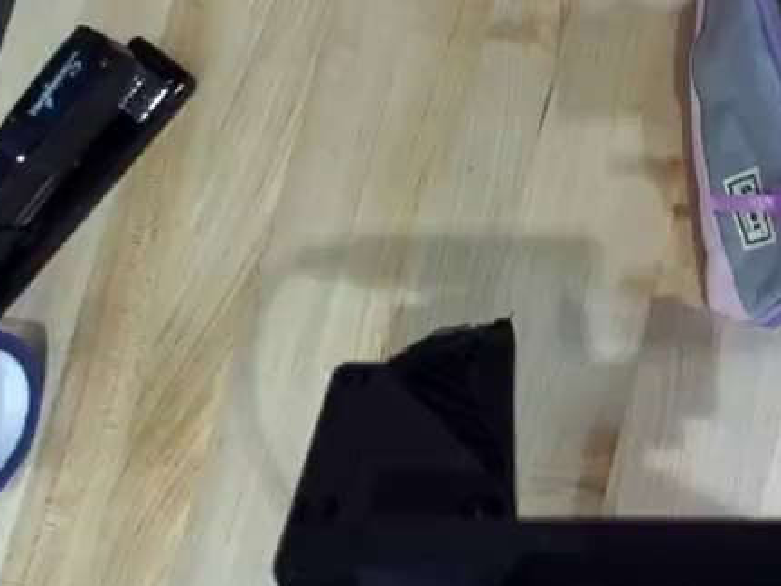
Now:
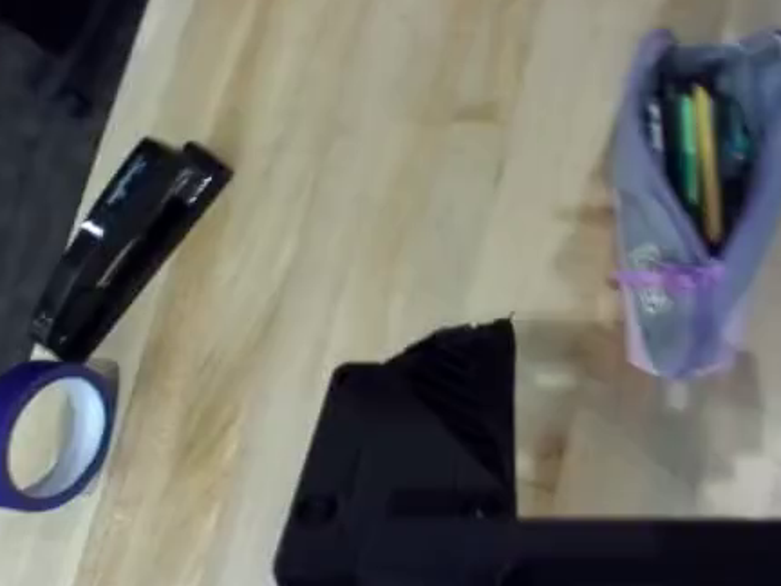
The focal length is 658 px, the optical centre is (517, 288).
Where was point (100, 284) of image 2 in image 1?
[18, 223]
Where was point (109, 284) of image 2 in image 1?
[29, 223]
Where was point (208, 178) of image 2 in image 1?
[164, 88]
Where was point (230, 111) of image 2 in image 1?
[190, 1]
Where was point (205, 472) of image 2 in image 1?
[168, 465]
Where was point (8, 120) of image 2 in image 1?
out of view
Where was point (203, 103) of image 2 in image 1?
out of view
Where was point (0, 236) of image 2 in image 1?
out of view
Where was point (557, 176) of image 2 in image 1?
[614, 115]
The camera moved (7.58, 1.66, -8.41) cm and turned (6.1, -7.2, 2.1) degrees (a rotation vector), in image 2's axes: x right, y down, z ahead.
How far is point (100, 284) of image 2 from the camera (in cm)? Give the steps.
In image 1: (18, 223)
Lens distortion: small
Corrected for the turn = (18, 223) rotated by (-6.1, 7.2, -2.1) degrees = (138, 311)
Shift in x = 138 − 100 = 38 px
Pixels from centre = 138 − 517 = -379 px
Depth = (focal length × move right − pixels from centre × move ahead) / shift = (658 × 7.58 − (-379) × (-8.41)) / 38 = (4987.64 − 3187.39) / 38 = 1800.25 / 38 = 47.4 cm
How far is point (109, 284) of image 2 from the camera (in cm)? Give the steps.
In image 1: (29, 223)
Lens distortion: small
Corrected for the turn = (29, 223) rotated by (-6.1, 7.2, -2.1) degrees = (148, 311)
Shift in x = 148 − 109 = 39 px
Pixels from centre = 148 − 517 = -369 px
Depth = (focal length × move right − pixels from centre × move ahead) / shift = (658 × 7.58 − (-369) × (-8.41)) / 39 = (4987.64 − 3103.29) / 39 = 1884.35 / 39 = 48.3 cm
